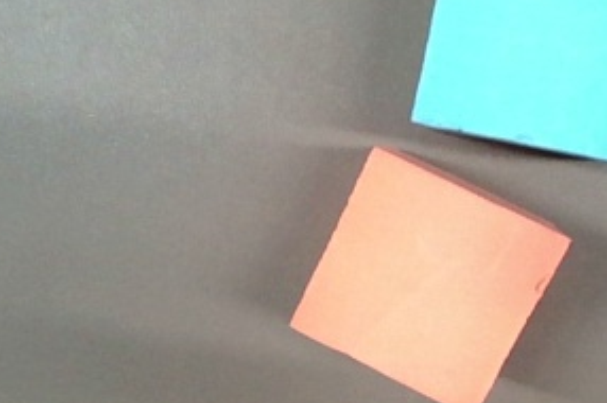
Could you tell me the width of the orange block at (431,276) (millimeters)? About 60mm, judging by the image.
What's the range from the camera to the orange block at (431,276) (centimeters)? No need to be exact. That's 24cm.
